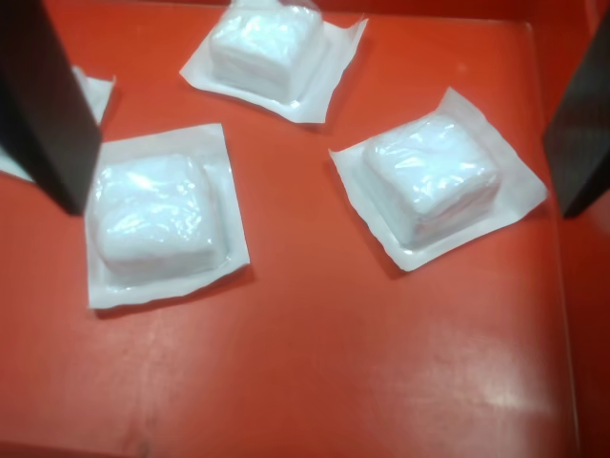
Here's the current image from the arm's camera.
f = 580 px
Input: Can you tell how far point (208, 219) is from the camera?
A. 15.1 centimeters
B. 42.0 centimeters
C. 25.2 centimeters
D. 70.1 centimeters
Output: C
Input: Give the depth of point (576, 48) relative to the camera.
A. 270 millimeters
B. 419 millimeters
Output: A
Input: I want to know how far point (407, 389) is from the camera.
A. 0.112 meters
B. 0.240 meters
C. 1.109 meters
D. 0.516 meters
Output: B
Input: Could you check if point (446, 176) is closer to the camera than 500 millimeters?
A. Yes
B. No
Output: A
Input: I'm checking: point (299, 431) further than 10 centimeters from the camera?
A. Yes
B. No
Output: A
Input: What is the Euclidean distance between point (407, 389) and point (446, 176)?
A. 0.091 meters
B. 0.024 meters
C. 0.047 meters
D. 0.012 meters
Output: A
